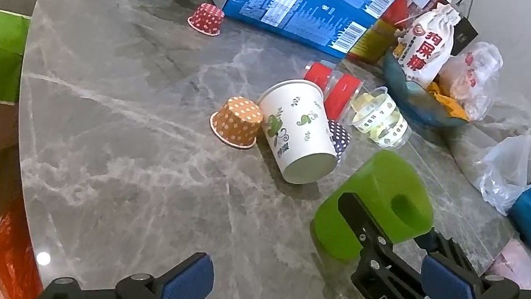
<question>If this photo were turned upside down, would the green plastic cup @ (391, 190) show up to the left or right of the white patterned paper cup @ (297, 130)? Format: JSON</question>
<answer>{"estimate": "left"}</answer>
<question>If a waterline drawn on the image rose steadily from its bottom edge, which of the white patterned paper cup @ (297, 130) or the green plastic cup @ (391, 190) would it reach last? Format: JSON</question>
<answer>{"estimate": "the white patterned paper cup"}</answer>
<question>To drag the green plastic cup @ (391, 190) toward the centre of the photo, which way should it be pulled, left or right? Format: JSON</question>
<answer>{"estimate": "left"}</answer>
